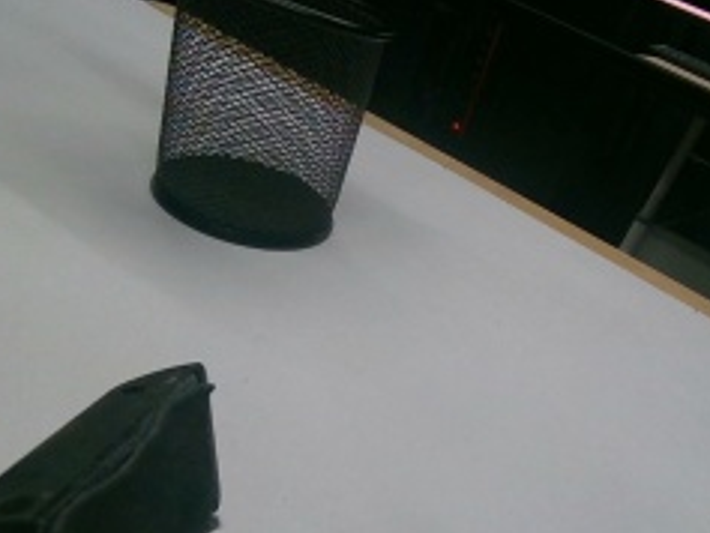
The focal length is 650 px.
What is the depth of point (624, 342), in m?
0.336
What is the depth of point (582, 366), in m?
0.299
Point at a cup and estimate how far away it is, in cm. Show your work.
Location: (265, 124)
Edge pixels: (166, 103), (359, 128)
Apparent span = √((359 − 166)² + (128 − 103)²) = 195 px
Real span ≈ 7.8 cm
Depth = focal length × real span ÷ apparent span = 650 × 7.8 ÷ 195 = 26.0 cm
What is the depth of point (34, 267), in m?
0.218
